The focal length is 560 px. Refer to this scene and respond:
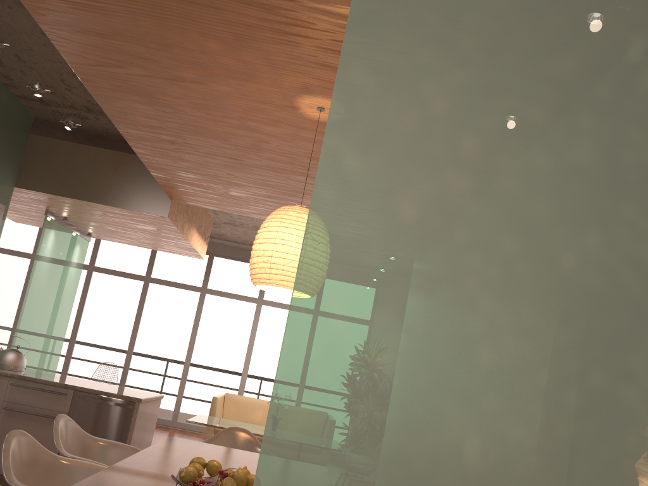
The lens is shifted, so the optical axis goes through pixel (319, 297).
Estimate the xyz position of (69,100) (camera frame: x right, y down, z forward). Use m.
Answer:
(-2.32, -1.82, 5.17)

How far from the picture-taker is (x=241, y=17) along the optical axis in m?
2.38

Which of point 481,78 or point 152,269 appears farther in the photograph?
point 152,269

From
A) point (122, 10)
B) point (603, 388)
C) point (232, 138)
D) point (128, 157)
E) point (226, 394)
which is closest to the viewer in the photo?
point (603, 388)

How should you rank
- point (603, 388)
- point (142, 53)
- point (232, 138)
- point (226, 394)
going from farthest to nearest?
point (226, 394) > point (232, 138) > point (142, 53) > point (603, 388)

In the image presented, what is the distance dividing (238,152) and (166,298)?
6420mm

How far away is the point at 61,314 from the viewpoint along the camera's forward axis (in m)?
7.27

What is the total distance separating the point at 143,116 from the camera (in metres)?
3.64

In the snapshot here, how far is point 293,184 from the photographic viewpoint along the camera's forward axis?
4394 millimetres

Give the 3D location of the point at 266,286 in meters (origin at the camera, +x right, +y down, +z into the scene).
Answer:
(-0.29, -0.06, 3.06)

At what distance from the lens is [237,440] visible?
4273 millimetres

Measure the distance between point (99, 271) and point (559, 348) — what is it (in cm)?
1053

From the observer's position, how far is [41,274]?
6.55 m

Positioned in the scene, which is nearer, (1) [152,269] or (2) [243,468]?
(2) [243,468]

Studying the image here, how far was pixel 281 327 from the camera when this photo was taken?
991cm

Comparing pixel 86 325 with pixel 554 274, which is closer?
pixel 554 274

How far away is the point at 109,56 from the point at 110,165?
2.90 m

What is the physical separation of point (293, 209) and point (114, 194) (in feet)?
11.2

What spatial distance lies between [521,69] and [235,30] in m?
2.57

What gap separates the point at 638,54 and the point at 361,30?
0.33ft

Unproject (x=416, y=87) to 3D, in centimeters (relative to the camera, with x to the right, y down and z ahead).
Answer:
(3, -7, 20)

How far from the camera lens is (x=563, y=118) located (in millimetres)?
199

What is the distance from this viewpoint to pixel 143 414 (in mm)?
4836
